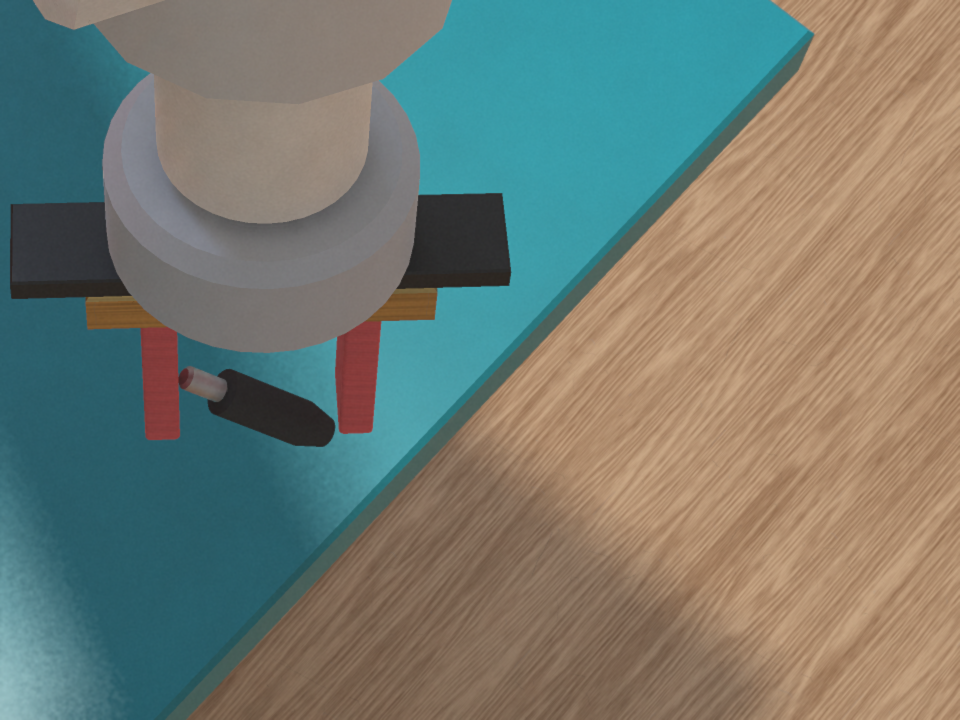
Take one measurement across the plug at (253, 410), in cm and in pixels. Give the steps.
Real span ≈ 1.1 cm
Opposite edges: (247, 427), (265, 383)
Apparent span = √((265 − 247)² + (427 − 383)²) = 48 px
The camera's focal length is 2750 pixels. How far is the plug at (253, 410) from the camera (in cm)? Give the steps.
Distance from the camera = focal length × real span ÷ apparent span = 2750 × 1.1 ÷ 48 = 63.0 cm
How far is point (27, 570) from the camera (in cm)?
80.4
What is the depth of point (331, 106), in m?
0.51
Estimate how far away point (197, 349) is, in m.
0.84
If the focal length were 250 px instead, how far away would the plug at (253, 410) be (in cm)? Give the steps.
Distance from the camera = focal length × real span ÷ apparent span = 250 × 1.1 ÷ 48 = 5.7 cm
